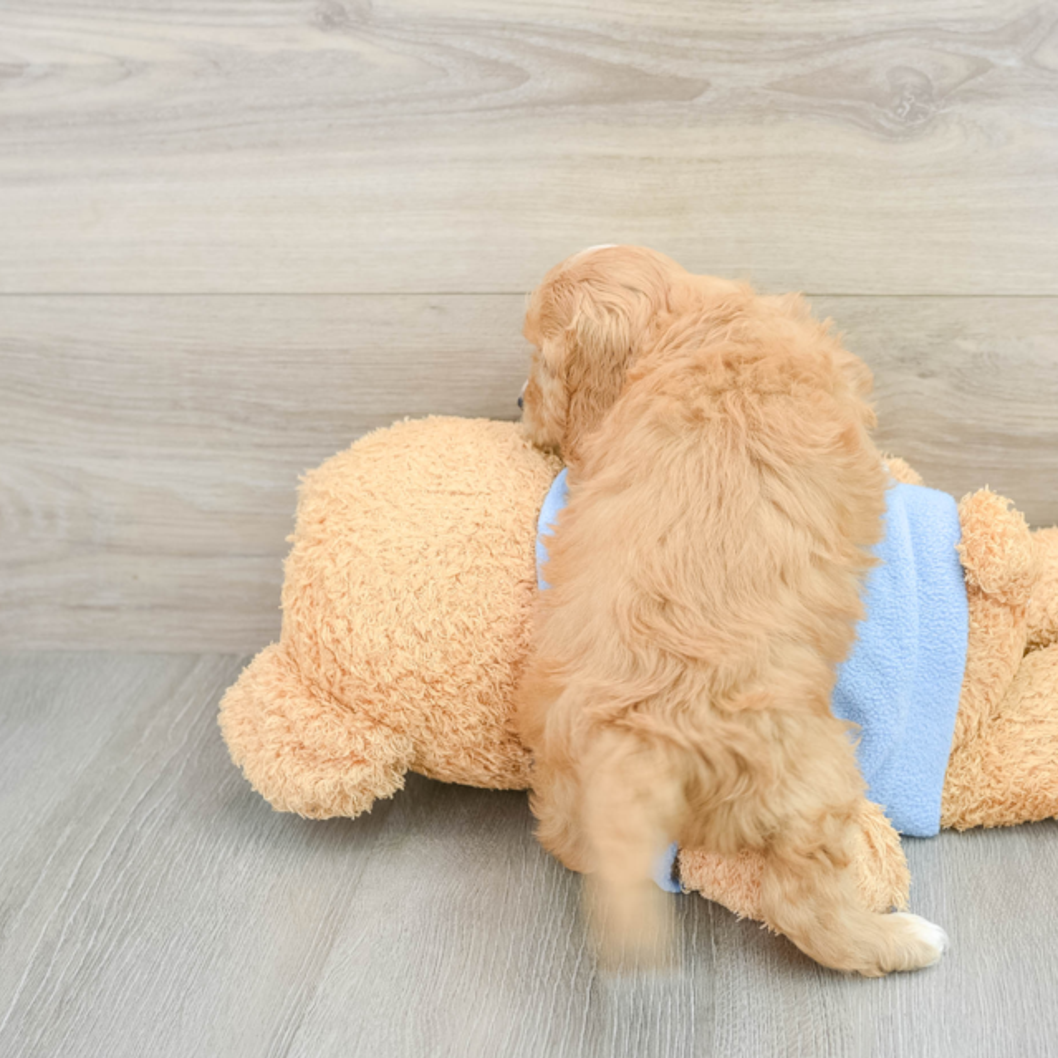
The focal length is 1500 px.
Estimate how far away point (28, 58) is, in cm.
74.3
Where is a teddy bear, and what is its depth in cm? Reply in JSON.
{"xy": [1030, 682], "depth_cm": 72.3}
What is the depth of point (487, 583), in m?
0.670
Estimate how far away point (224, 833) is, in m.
0.716
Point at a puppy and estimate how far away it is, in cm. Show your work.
Location: (701, 600)
Edges: (666, 257), (775, 928)
Size in pixels = sqrt((775 - 666)^2 + (928 - 257)^2) = 680 px
Physical size ≈ 26.8 cm
Depth = focal length * physical size / size in pixels = 1500 * 26.8 / 680 = 59.1 cm
